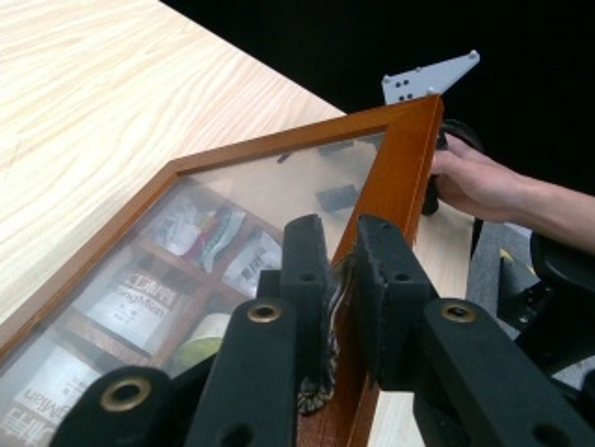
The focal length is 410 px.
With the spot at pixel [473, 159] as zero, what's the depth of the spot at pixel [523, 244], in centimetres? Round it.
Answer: 139
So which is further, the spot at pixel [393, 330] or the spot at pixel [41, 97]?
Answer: spot at pixel [41, 97]
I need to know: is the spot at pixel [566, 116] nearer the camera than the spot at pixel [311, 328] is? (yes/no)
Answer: no
